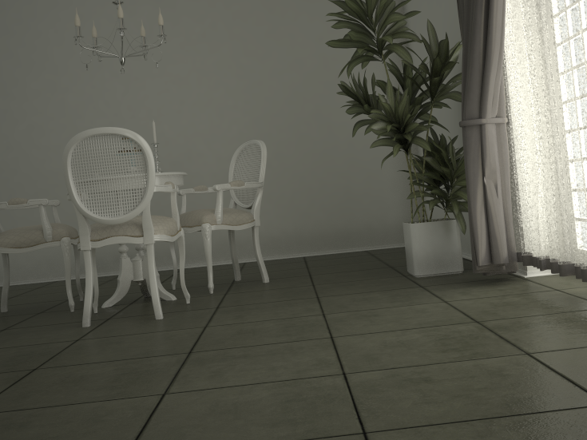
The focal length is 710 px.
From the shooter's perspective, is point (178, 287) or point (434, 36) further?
point (178, 287)

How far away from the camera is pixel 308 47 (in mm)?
7073

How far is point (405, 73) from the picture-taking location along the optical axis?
16.3 feet

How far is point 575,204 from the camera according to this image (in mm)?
3108

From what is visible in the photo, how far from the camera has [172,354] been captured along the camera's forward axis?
2.97m

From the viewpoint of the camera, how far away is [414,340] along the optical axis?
9.00 feet

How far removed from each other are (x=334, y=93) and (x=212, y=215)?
107 inches

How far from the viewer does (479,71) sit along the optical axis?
3.76 metres

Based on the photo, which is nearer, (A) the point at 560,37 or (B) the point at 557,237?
(A) the point at 560,37

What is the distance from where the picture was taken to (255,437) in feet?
6.01

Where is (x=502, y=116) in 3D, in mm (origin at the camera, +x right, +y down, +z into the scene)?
(1206, -591, 3974)

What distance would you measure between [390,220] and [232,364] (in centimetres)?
466

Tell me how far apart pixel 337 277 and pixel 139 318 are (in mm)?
1548

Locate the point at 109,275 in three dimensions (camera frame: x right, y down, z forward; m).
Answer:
(-1.80, 0.53, 7.11)

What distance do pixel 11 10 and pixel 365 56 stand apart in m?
4.22

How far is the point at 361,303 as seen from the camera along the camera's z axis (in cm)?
380

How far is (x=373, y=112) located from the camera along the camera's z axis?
470 centimetres

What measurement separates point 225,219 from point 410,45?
312 centimetres

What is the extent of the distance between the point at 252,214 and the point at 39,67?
10.7 feet

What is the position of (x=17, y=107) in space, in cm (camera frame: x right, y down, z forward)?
(-272, -112, 706)

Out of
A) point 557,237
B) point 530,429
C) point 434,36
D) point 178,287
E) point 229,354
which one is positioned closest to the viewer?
point 530,429

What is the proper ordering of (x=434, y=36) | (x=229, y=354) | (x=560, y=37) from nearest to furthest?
(x=229, y=354) → (x=560, y=37) → (x=434, y=36)

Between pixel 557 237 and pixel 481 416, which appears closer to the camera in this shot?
pixel 481 416
